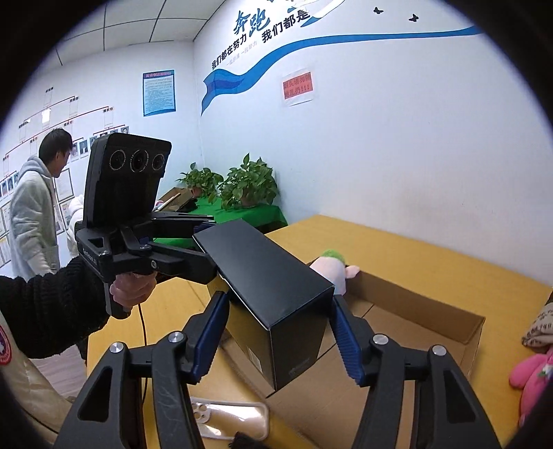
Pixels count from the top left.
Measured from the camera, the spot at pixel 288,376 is 0.127 m away.
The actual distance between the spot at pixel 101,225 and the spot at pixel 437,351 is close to 0.240 m.
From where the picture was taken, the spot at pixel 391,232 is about 0.850 m away.
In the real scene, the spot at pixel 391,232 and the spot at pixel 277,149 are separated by 0.839 m, point to point.
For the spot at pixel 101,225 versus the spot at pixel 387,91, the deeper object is the spot at pixel 387,91.
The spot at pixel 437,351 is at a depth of 0.060 m.
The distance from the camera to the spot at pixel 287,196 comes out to 1.334 m.
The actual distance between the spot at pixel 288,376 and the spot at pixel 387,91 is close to 0.949 m.
